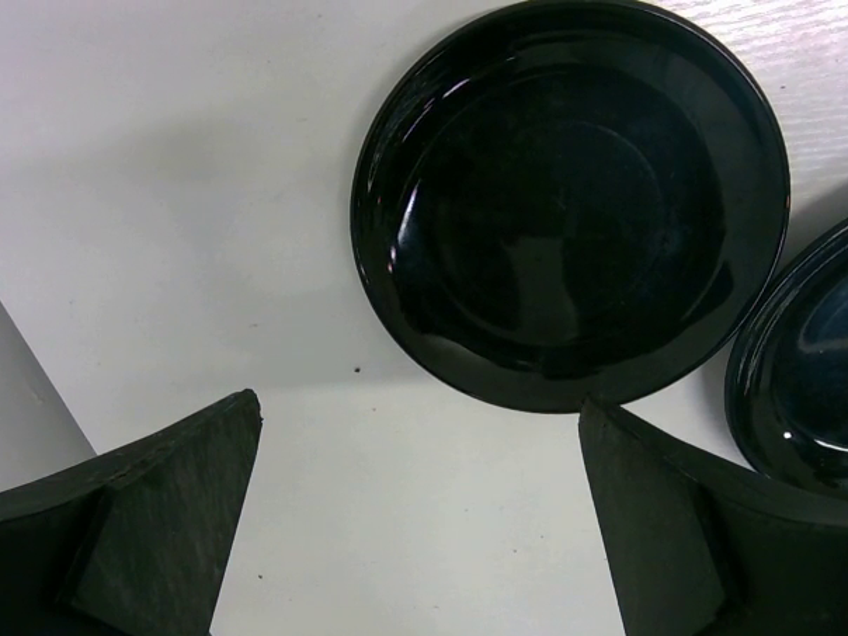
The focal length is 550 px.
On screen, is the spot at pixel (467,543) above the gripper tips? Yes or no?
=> No
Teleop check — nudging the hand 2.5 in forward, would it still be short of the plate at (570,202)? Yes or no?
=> Yes
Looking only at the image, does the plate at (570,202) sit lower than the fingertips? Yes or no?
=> No
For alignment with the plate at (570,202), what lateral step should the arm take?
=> Right by 5.4 cm
